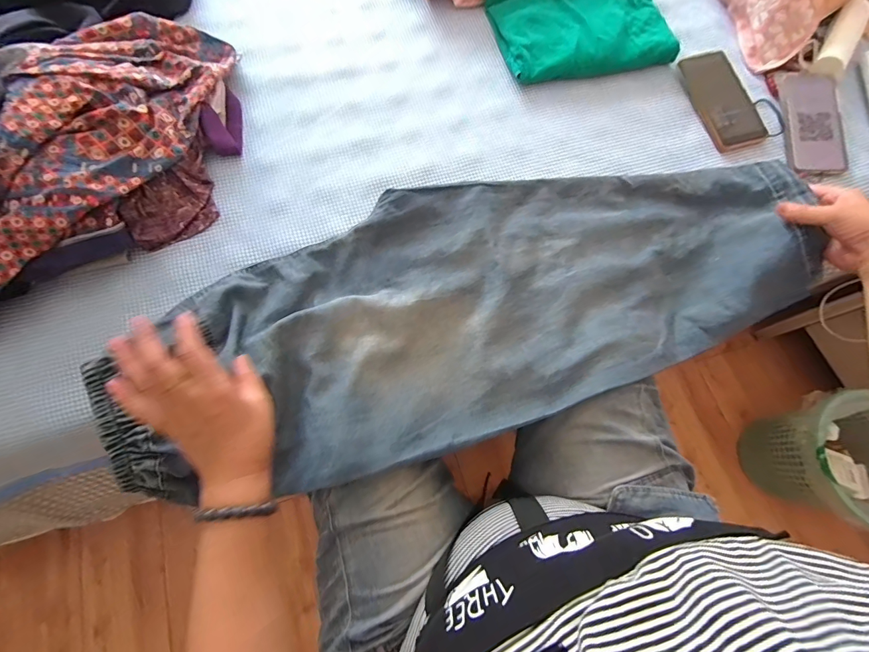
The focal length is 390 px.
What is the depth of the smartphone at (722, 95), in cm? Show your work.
Edge pixels: (694, 55), (746, 146)
Physical size across the line of sight ≈ 15.9 cm
Apparent size = √((746 - 694)² + (146 - 55)²) = 105 px
Depth = focal length · physical size / apparent size = 390 · 15.9 / 105 = 59.1 cm
